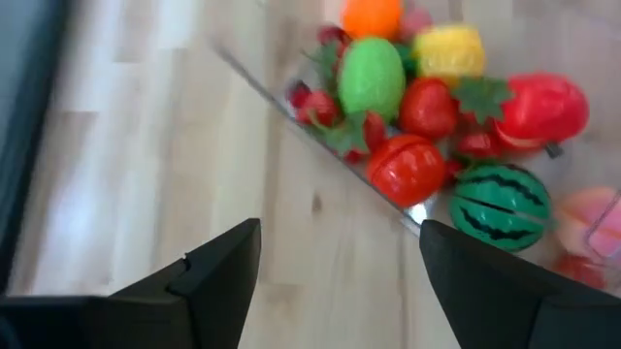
Between the spot at pixel column 373, row 199 and the green fruit near column 370, row 76, the distance is 98 mm.
Between the striped watermelon near column 500, row 202 and the spot at pixel column 178, row 265, the distance is 204 mm.
Between the spot at pixel column 479, row 173 and the spot at pixel column 201, row 199, the distance is 226 mm.
Between the spot at pixel column 149, row 304 and the spot at pixel column 53, row 99, the distance is 380 mm.
